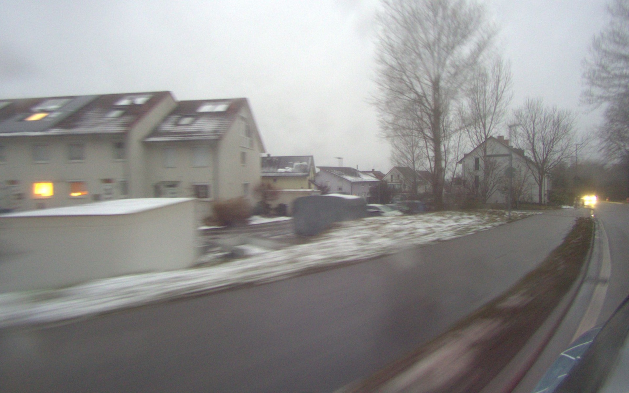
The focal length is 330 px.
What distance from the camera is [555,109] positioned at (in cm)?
3684

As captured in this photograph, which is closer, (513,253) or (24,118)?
(513,253)

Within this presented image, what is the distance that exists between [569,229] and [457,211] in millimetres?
6389

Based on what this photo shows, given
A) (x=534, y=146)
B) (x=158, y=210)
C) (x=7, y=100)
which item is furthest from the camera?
(x=534, y=146)

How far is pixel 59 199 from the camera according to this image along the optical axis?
24922 millimetres

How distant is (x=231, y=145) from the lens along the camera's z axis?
27.4 meters

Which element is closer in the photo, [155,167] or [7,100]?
[155,167]

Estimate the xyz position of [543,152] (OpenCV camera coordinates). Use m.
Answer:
(26.15, -4.38, 36.43)

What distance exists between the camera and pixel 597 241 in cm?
1035

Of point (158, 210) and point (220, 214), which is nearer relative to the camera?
point (158, 210)

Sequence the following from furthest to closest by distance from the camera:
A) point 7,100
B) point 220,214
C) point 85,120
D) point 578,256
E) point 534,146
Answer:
point 534,146
point 7,100
point 85,120
point 220,214
point 578,256

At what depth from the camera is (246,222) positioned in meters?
25.2

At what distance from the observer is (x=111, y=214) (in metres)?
7.26

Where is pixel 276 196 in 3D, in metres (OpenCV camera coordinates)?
(-3.39, 0.36, 32.40)

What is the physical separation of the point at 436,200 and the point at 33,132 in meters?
29.8

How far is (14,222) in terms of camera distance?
7.09 metres

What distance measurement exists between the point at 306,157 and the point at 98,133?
33.8 meters

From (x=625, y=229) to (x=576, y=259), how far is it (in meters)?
10.9

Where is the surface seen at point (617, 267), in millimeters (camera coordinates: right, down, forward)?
(6484, 1512, 6857)

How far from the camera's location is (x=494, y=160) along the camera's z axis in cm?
4945

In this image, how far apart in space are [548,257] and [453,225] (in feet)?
23.2

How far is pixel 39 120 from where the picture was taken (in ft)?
85.3

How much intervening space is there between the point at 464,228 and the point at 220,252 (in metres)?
9.81
